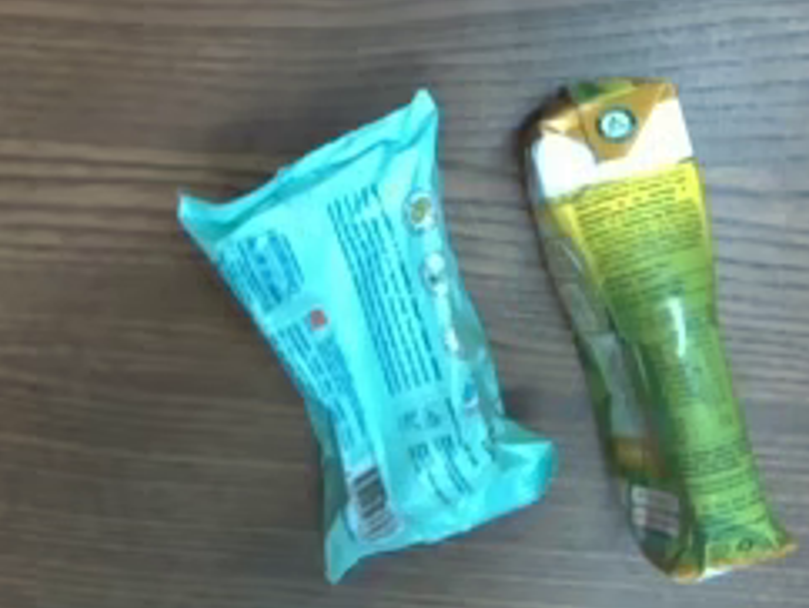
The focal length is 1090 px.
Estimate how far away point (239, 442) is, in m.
0.35
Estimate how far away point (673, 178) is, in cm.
28.8
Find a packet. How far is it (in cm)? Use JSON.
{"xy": [325, 248], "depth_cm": 31.6}
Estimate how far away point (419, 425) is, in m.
0.31
